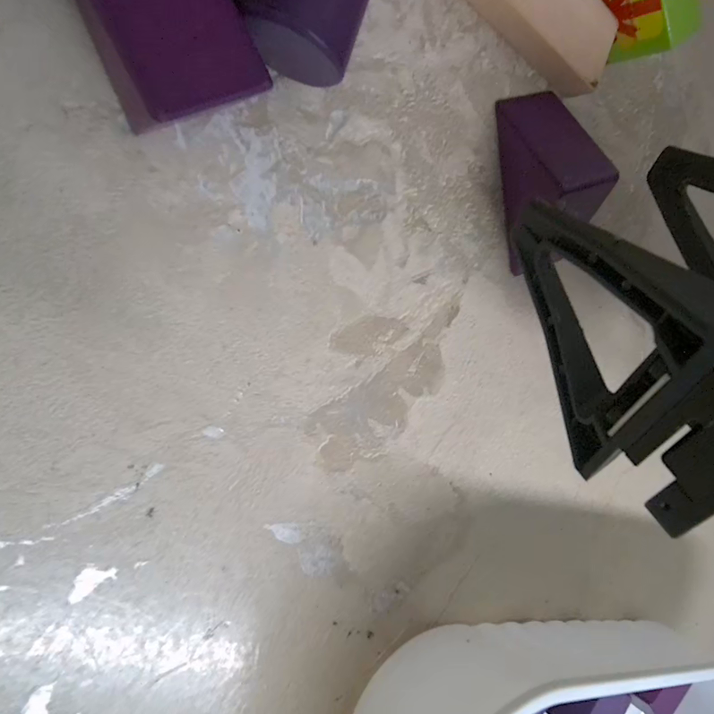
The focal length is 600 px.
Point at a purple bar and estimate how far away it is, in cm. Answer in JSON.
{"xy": [182, 63], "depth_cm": 13.0}
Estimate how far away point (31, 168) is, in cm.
13.7
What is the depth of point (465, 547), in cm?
24.3
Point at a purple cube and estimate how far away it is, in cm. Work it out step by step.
Position in the image: (558, 170)
Edge pixels: (501, 169), (600, 149)
Size in pixels = √((600 - 501)² + (169 - 149)²) = 101 px
Actual size ≈ 3.7 cm
Depth = focal length × actual size / size in pixels = 600 × 3.7 / 101 = 22.0 cm
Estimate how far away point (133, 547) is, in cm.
17.0
